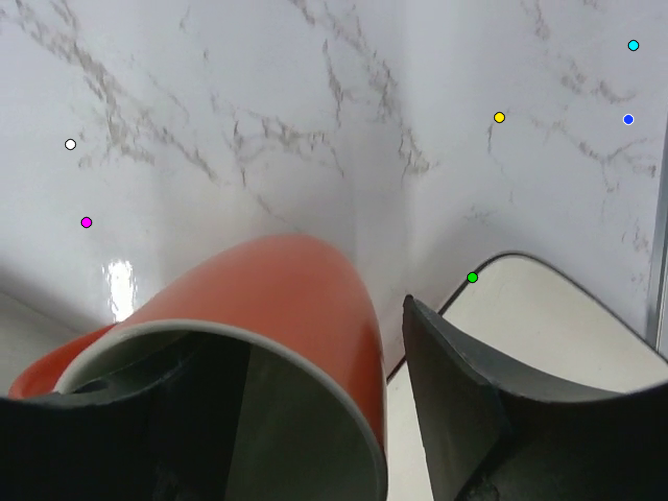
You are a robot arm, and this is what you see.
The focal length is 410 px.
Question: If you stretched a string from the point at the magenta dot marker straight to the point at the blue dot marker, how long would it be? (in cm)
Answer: Somewhere around 26.4 cm.

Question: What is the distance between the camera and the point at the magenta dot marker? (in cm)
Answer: Maybe 18.5 cm.

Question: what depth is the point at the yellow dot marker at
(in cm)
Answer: 19.3 cm from the camera.

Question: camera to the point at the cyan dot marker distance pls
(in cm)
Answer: Approximately 19.3 cm.

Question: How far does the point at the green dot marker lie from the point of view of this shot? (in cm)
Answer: It's roughly 19.4 cm from the lens.

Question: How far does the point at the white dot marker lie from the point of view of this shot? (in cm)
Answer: Estimated at 17.9 cm.

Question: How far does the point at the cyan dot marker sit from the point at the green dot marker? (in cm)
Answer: approx 13.5 cm

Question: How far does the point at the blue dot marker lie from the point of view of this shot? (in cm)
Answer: Around 19.8 cm.

